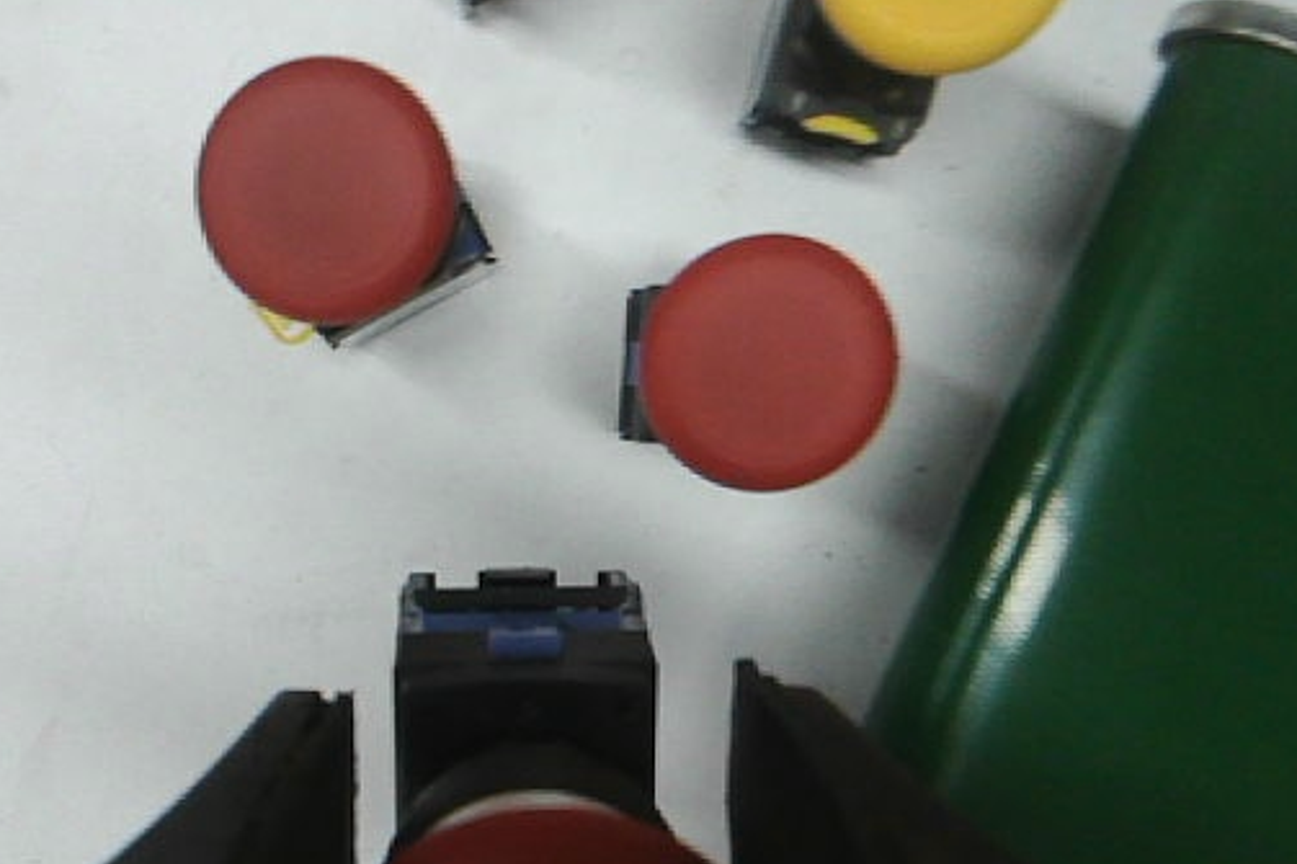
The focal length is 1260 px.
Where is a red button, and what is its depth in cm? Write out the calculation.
Position in the image: (326, 181)
Endpoints: (268, 74), (384, 307)
Span in pixels = √((384 − 268)² + (307 − 74)²) = 260 px
Actual span ≈ 3.7 cm
Depth = focal length × actual span ÷ span in pixels = 1260 × 3.7 ÷ 260 = 17.9 cm
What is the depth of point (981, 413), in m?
0.26
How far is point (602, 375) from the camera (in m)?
0.26
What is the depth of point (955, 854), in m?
0.09
